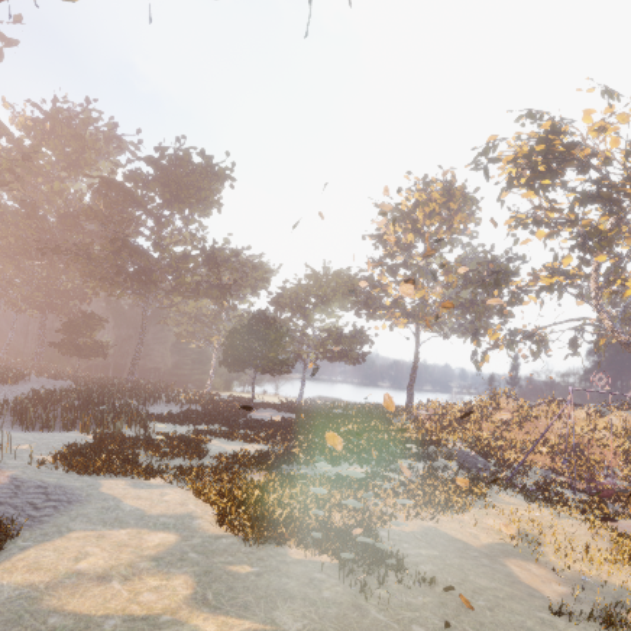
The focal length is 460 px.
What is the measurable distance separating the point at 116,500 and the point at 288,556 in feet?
19.4

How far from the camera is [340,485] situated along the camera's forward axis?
17.6 m

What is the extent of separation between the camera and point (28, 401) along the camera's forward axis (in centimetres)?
3052

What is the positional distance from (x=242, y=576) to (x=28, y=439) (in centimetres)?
1557

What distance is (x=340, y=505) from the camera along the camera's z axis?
14198mm

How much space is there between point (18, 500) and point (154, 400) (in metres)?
26.7

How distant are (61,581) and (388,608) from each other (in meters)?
6.27

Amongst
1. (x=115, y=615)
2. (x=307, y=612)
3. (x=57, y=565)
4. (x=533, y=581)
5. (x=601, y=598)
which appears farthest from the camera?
(x=533, y=581)

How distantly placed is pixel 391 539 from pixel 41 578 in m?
8.53

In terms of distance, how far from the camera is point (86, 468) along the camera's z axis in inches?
645

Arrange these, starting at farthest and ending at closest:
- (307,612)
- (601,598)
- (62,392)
(62,392) → (601,598) → (307,612)

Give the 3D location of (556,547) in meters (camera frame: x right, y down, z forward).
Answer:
(7.81, 7.55, 14.25)

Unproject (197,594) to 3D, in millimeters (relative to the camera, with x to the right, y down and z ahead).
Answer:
(-2232, 5321, 8558)

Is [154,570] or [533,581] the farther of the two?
[533,581]

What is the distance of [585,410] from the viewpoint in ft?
128

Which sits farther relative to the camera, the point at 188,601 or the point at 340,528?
the point at 340,528

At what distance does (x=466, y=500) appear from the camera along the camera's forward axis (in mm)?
17058

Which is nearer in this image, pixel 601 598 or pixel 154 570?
pixel 154 570

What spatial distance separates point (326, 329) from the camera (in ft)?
219

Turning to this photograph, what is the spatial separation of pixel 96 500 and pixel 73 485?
5.50 feet

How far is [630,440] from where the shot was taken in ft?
111

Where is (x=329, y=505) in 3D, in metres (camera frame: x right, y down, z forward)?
(0.46, 6.10, 14.36)

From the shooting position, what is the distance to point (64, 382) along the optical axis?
49.3m
